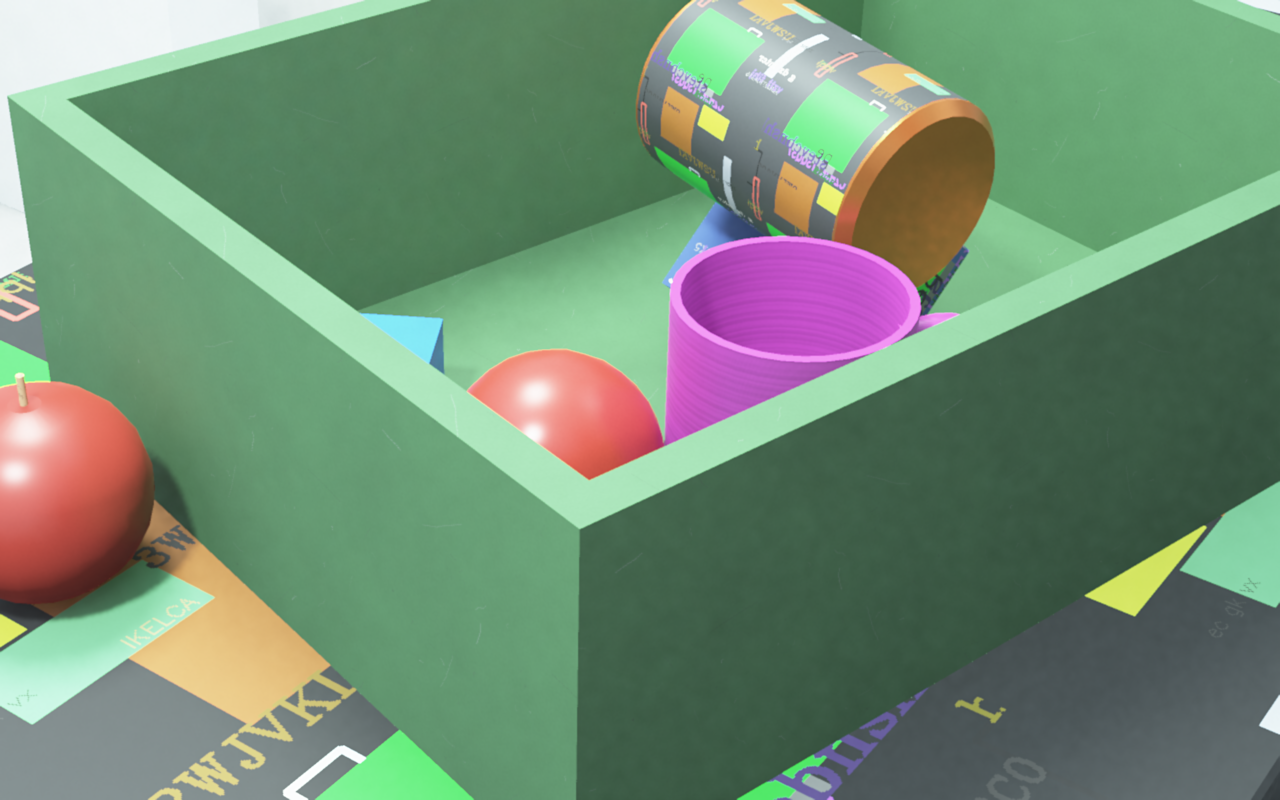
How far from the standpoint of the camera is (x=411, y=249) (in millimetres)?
798

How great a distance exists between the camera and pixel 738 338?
26.48 inches

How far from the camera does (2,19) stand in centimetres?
200.5

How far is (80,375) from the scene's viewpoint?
2.322ft

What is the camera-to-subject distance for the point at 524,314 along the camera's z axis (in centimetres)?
79.5

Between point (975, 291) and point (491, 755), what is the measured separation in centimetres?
34.2

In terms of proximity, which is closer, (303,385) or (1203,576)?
(303,385)

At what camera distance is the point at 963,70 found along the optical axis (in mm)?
874

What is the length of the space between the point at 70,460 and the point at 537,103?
270mm

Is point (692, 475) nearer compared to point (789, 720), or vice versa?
point (692, 475)

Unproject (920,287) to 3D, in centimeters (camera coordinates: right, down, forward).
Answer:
(9.9, -4.0, 73.3)

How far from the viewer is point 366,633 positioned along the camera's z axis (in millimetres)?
596

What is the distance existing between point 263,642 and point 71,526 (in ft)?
0.222

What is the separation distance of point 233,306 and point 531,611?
0.466 feet

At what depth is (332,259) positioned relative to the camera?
2.543ft

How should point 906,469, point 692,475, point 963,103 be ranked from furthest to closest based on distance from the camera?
point 963,103, point 906,469, point 692,475

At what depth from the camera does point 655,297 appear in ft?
2.654

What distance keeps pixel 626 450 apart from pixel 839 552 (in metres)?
0.092

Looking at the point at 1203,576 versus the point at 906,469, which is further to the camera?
the point at 1203,576

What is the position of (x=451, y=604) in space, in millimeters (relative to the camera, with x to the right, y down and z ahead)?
(-50, 54, 547)

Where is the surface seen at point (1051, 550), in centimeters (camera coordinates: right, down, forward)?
(12.6, 4.6, 63.5)

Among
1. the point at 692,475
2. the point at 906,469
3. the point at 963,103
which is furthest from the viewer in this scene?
the point at 963,103

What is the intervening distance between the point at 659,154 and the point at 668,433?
0.131m
